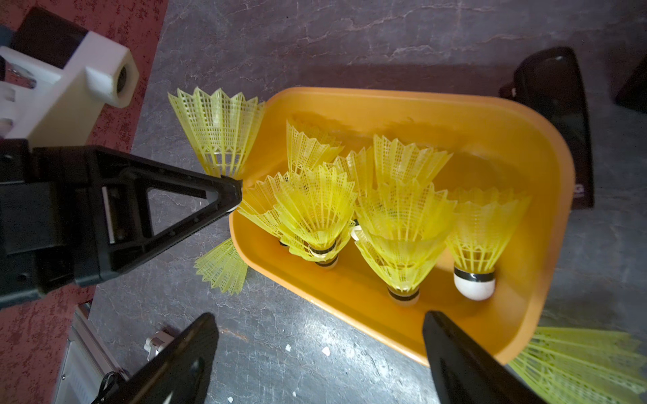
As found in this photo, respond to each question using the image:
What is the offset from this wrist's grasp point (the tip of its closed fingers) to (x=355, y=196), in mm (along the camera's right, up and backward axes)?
(28, 52, -84)

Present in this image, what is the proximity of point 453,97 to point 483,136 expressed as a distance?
4.2 centimetres

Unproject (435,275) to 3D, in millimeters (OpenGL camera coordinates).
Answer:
(103, -64, -200)

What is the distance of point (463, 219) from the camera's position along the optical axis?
151mm

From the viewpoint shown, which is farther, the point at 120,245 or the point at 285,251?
the point at 285,251

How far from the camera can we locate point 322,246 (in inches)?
7.36

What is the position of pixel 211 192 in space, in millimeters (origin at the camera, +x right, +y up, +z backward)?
(-74, 4, -156)

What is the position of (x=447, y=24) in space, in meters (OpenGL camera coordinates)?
(0.125, 0.158, -0.220)

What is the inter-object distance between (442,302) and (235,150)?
202mm

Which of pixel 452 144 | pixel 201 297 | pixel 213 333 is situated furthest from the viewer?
pixel 201 297

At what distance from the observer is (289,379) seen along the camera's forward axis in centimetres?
25.7

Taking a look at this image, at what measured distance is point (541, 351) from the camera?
0.14 metres

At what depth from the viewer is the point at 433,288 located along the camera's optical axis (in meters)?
0.20

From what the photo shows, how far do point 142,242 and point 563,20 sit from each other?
0.34 metres

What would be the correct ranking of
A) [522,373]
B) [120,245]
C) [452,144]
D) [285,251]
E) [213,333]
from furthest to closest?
[285,251], [452,144], [522,373], [120,245], [213,333]

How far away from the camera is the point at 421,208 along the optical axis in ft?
0.55

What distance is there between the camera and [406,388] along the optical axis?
0.20 metres

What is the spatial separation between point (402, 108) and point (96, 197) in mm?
199

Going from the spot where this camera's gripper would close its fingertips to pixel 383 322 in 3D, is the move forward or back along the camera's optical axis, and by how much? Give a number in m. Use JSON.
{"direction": "forward", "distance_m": 0.074}

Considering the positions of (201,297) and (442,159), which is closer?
(442,159)

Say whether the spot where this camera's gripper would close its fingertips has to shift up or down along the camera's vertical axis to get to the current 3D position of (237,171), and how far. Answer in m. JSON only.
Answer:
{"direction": "up", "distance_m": 0.068}

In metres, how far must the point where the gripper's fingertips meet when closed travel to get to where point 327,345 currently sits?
0.18

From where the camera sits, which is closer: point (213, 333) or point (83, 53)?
point (213, 333)

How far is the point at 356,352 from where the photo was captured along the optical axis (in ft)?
0.75

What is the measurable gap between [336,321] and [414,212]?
143mm

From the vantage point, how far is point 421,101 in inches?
6.39

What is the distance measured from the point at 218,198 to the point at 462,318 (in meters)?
0.20
